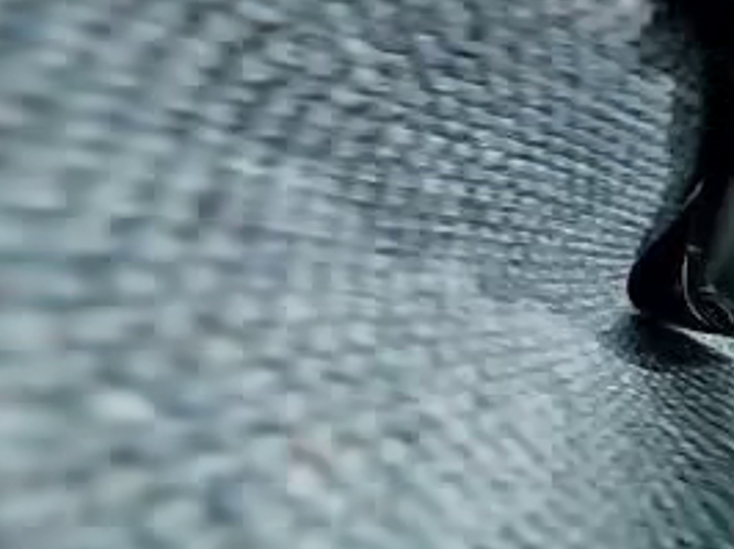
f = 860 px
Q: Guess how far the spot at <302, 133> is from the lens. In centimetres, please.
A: 6.3
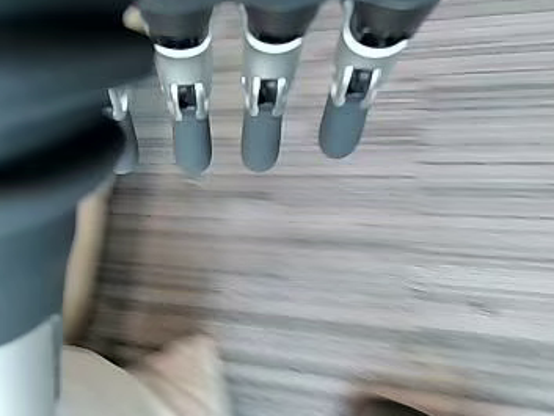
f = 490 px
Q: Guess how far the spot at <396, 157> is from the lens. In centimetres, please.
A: 62.9
